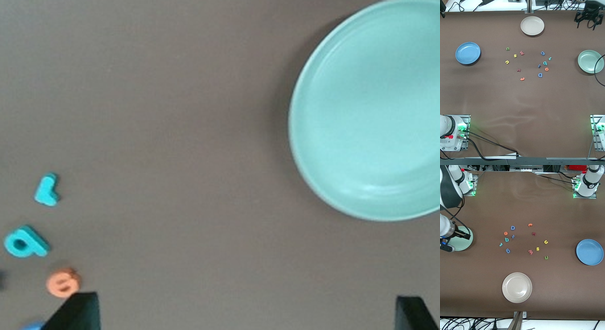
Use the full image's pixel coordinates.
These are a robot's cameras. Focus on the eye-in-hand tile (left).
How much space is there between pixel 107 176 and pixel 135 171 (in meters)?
0.024

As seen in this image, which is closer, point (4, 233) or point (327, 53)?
point (327, 53)

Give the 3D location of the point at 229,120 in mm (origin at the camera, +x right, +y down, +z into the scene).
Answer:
(9, -38, 436)

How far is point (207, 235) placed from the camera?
0.483 meters

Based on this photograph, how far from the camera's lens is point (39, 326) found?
516 mm

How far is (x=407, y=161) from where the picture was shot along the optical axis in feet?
1.476

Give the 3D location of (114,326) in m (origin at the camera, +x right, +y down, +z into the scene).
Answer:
(-0.099, 0.154, 0.521)

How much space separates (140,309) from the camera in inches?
20.23

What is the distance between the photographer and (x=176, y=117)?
43.3 cm

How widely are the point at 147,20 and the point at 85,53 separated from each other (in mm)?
55

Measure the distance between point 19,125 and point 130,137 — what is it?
0.087 meters

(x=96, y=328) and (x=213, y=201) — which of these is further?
(x=213, y=201)

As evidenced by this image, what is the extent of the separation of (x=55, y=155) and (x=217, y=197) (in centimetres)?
14.1

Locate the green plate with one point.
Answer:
(403, 107)

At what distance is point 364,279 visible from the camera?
509mm

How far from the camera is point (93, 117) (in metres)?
0.432

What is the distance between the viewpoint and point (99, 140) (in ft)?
1.446
